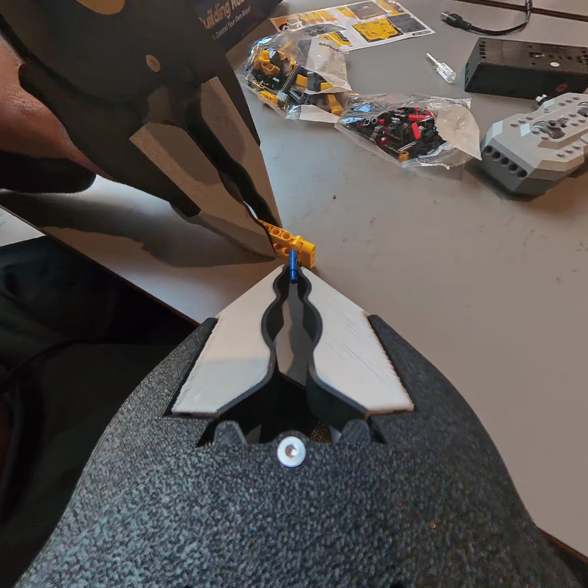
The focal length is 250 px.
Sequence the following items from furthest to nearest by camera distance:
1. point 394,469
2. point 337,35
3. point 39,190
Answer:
point 337,35, point 39,190, point 394,469

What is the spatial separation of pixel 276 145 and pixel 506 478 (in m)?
0.27

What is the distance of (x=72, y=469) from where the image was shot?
0.21 meters

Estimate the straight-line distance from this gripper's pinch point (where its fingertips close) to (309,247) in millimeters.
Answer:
21

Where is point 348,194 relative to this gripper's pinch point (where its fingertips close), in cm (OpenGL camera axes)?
(4.6, 7.1, -5.7)

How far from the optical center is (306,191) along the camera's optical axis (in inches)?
8.38

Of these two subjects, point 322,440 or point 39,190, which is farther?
point 39,190

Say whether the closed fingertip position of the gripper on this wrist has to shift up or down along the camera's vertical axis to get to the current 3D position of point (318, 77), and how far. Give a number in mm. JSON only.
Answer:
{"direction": "up", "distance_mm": 206}

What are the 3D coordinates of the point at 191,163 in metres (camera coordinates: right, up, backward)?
(-0.052, 0.067, -0.126)

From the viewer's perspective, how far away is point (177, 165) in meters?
0.12

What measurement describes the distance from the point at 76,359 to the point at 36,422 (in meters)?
0.06

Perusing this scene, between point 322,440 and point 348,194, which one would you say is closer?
point 322,440

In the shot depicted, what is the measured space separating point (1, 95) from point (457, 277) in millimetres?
271

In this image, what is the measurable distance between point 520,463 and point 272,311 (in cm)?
15.1

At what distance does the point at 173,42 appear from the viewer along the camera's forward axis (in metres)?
0.11

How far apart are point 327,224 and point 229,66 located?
11.2cm

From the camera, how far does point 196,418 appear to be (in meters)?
0.06

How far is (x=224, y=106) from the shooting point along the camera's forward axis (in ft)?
0.45

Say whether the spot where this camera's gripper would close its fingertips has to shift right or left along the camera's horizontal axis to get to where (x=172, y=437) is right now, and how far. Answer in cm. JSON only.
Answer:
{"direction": "left", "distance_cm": 2.8}

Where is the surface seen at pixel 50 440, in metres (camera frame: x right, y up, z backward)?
(-0.215, -0.129, -0.218)

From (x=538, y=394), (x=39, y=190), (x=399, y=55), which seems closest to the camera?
(x=538, y=394)

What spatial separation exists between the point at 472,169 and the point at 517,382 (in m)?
0.18

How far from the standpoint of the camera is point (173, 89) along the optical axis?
123 mm

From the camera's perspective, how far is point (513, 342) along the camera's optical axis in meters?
0.15

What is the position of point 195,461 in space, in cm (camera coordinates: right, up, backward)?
(-2.0, -3.4, -5.0)

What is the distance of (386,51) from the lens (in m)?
0.31

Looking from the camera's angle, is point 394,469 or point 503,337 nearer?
point 394,469
